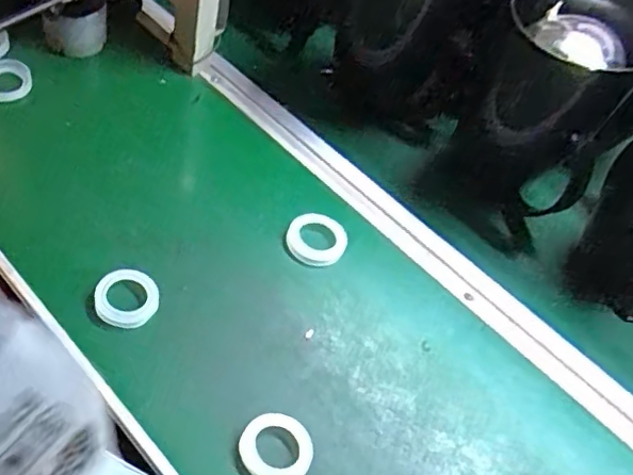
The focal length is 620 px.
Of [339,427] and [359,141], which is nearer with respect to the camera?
[339,427]

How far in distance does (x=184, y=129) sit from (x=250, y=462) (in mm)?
402

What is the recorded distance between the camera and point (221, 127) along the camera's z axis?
72.5 centimetres

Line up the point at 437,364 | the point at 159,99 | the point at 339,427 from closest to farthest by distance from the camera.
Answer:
the point at 339,427, the point at 437,364, the point at 159,99

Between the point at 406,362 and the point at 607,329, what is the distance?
228 mm

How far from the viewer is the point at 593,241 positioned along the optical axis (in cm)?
69.2

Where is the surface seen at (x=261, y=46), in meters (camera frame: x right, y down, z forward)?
(-0.079, -0.244, 0.848)

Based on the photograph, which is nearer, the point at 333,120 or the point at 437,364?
the point at 437,364

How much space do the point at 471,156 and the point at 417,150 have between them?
7.0cm

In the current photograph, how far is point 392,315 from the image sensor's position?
2.011ft

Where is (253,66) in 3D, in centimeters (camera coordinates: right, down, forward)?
(-9.1, -22.2, 85.7)

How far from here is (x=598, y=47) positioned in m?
0.653

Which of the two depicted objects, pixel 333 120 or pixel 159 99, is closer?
pixel 159 99

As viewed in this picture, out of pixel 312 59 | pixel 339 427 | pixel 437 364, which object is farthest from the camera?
pixel 312 59

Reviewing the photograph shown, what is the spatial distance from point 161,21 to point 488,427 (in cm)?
61.4

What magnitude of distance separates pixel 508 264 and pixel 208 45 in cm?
41.1

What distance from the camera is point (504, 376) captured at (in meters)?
0.608

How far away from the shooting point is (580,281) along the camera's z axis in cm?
70.3

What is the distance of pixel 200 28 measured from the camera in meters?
0.724

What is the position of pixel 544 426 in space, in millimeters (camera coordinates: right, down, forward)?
(193, 169, 585)

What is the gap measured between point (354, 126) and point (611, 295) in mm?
357

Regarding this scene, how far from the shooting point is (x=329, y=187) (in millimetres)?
700

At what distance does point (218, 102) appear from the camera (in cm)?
73.6
